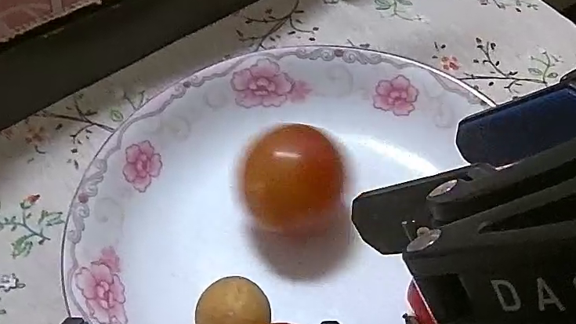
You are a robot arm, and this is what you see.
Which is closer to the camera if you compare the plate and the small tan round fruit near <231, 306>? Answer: The small tan round fruit
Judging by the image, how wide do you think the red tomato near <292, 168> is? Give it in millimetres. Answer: 36mm
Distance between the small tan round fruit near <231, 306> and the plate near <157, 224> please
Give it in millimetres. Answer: 57mm
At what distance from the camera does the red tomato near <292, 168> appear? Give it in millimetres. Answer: 197mm
